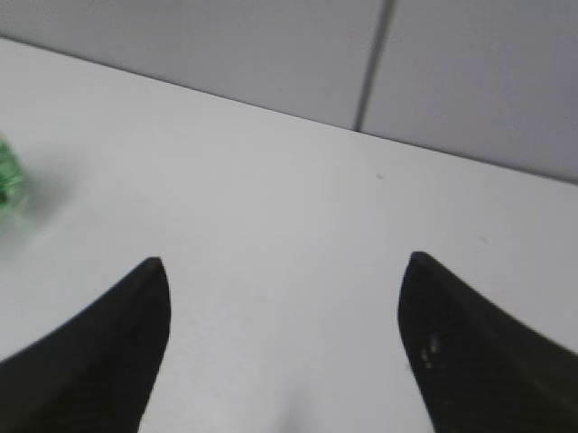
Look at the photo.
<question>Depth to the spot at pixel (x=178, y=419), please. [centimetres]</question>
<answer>20.3 cm.</answer>
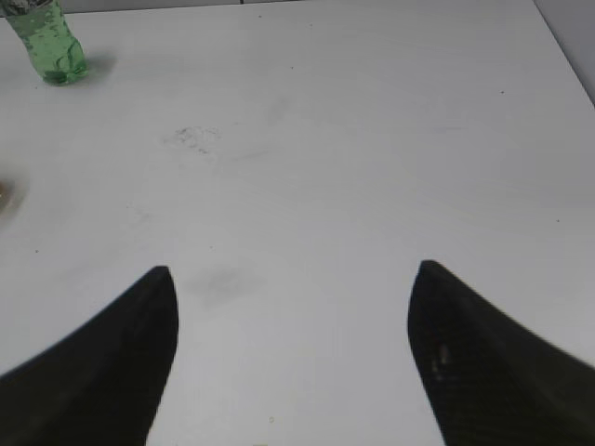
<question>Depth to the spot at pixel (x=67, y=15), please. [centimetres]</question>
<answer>66.4 cm.</answer>
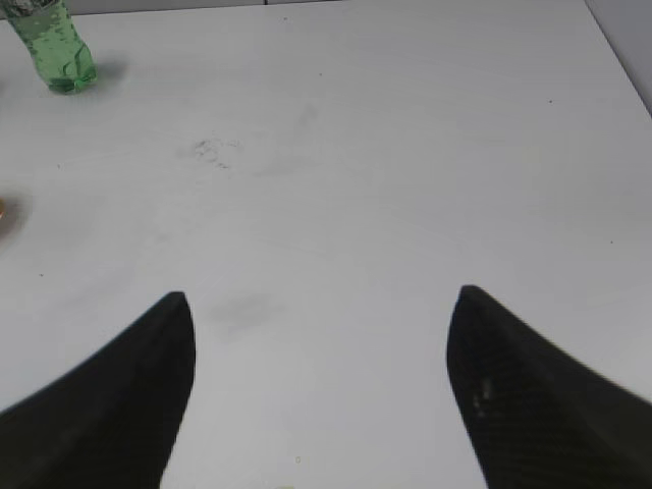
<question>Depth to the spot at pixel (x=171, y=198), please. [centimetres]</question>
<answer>45.4 cm.</answer>
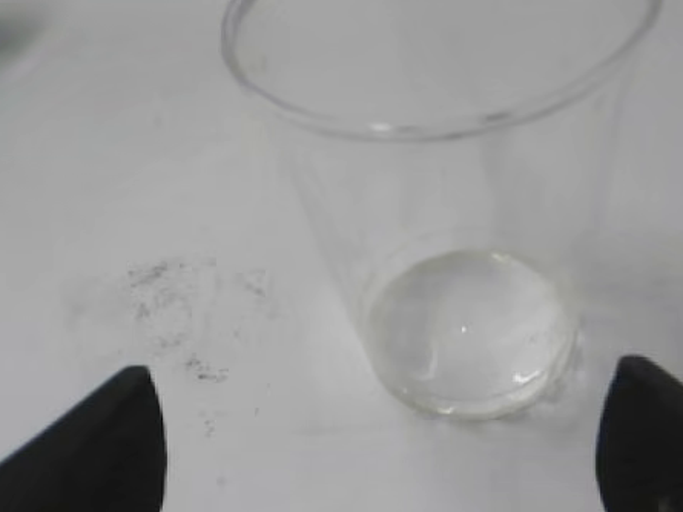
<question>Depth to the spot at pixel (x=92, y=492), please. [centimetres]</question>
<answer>9.4 cm.</answer>
